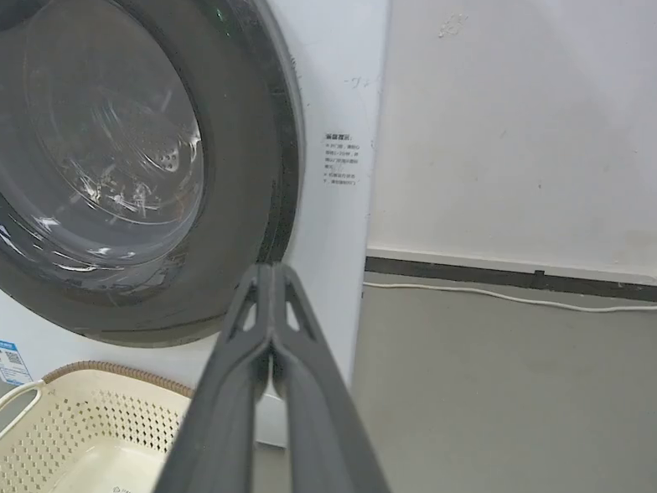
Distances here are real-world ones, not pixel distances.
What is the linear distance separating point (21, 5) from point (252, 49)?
0.860ft

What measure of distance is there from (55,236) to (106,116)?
0.177 m

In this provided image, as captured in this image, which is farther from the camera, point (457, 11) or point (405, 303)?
point (405, 303)

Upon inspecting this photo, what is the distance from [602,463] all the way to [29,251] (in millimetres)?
867

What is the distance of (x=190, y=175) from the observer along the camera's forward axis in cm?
44.3

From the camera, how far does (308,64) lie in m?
0.340

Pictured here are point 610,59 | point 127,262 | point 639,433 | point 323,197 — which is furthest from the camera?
point 610,59

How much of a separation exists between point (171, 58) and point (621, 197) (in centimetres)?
92.3

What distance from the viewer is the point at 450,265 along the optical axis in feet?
3.361

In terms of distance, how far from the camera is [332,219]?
40.4cm

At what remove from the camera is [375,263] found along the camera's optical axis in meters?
1.054

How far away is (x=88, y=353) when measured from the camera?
1.859 ft

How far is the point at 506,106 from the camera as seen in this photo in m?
0.853

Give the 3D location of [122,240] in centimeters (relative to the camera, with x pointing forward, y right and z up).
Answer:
(49.0, -26.1, 0.8)

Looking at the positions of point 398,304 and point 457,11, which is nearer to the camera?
point 457,11

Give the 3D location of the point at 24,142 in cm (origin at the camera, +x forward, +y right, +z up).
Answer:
(44.8, -36.9, 12.8)

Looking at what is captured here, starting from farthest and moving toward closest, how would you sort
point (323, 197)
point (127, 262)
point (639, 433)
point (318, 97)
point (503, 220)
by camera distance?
1. point (503, 220)
2. point (639, 433)
3. point (127, 262)
4. point (323, 197)
5. point (318, 97)

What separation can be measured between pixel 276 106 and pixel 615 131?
2.609 feet

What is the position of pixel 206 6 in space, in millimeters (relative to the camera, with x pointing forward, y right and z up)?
(298, -91, 180)

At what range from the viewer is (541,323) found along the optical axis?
0.941 meters

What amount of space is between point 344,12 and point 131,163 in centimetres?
28.9

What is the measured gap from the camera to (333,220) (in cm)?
40.5

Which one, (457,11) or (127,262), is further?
(457,11)
